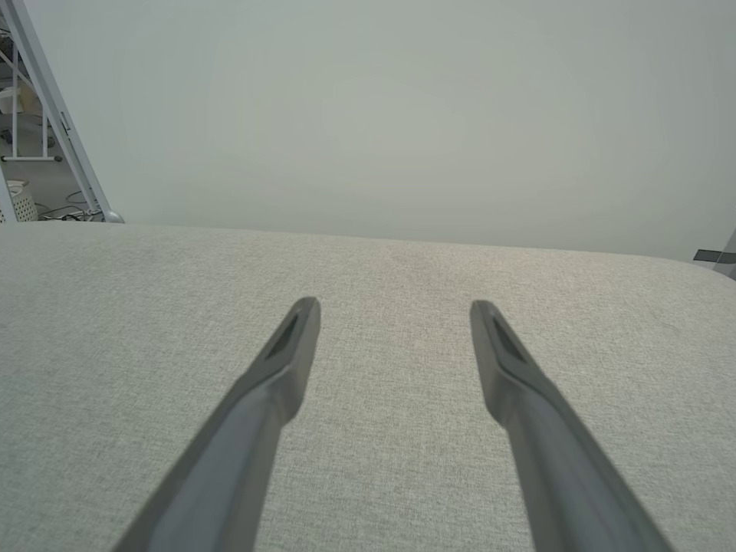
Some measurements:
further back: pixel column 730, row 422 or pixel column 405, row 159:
Pixel column 405, row 159.
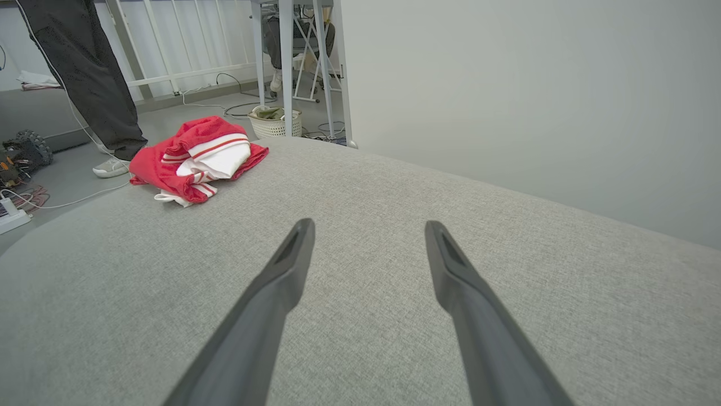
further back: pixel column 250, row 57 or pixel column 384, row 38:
Pixel column 250, row 57.
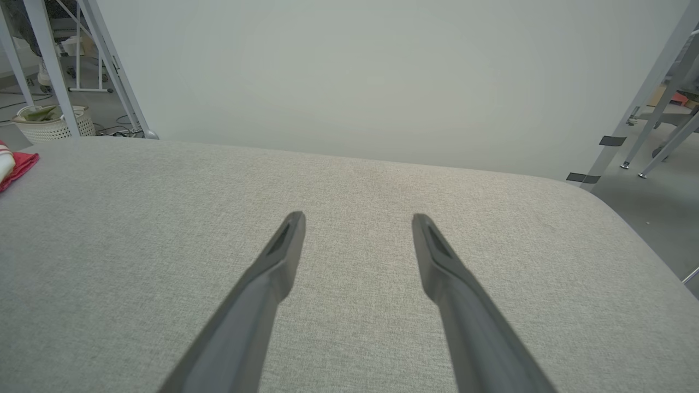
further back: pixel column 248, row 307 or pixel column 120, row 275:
Pixel column 120, row 275.
